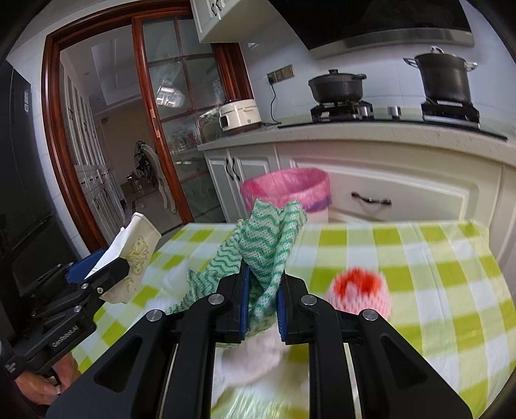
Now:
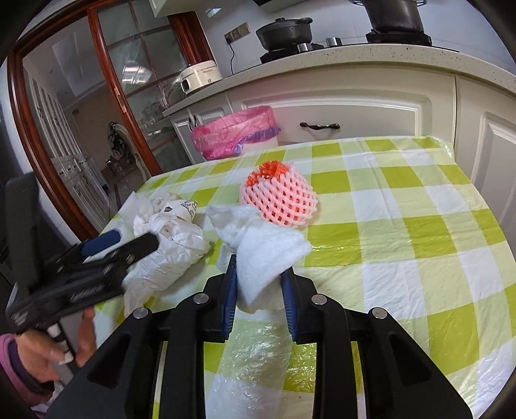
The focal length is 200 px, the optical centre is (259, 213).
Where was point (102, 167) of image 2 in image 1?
[122, 182]
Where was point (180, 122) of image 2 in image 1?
[215, 160]
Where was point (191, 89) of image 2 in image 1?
[229, 126]
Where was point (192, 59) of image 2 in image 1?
[231, 93]
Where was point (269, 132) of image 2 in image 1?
[325, 202]
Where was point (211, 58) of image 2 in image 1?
[251, 96]
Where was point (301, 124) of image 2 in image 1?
[352, 194]
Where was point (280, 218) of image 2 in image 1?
hidden
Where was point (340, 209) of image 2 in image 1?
[407, 310]
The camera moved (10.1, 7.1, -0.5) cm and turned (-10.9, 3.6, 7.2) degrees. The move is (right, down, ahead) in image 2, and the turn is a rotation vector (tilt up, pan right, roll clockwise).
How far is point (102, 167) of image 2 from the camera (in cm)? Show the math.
In image 1: (122, 182)
Lens distortion: too large to triangulate
Estimated depth ≈ 400.8 cm
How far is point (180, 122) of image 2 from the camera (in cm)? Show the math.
In image 1: (215, 160)
Lens distortion: too large to triangulate
Estimated depth ≈ 110.6 cm
